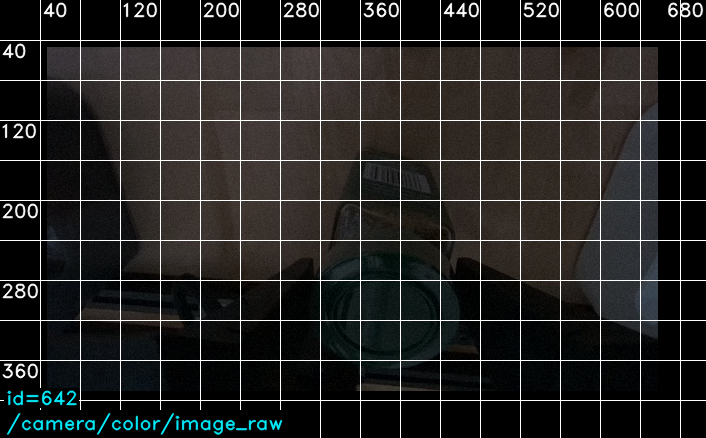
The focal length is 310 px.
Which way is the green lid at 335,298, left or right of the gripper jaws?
Left
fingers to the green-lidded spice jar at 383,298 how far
About 2.5 cm
